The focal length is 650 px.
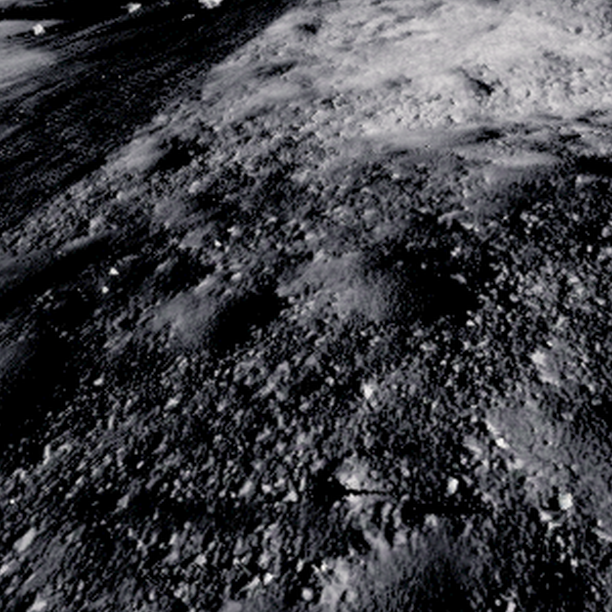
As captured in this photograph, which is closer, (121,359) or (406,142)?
(121,359)

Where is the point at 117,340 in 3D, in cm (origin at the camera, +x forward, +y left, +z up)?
(364, 107, -19)

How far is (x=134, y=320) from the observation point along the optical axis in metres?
3.84

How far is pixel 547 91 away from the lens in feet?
27.8

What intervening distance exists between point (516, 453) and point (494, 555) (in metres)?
0.46

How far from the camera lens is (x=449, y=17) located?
12.0 metres

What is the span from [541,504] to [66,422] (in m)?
2.05

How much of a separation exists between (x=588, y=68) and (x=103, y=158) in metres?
6.97

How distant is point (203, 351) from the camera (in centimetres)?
337

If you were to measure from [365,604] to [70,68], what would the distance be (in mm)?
15760

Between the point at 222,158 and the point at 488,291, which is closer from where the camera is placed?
the point at 488,291

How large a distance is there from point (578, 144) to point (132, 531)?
16.6 ft

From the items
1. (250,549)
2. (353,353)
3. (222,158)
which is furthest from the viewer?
(222,158)

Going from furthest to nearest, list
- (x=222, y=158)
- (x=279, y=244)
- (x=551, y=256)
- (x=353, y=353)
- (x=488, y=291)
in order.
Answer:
(x=222, y=158) → (x=279, y=244) → (x=551, y=256) → (x=488, y=291) → (x=353, y=353)

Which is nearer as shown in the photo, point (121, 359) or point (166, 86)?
point (121, 359)

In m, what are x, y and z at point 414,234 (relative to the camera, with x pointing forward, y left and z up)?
(4.23, -0.68, 0.47)

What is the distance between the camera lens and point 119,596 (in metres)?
2.09

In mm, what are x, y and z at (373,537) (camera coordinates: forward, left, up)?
(2146, -208, -736)

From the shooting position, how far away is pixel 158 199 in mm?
5943

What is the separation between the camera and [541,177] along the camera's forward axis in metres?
4.75

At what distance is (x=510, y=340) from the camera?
9.84 feet

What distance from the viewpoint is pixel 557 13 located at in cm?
1199

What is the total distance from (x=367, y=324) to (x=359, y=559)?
144 centimetres
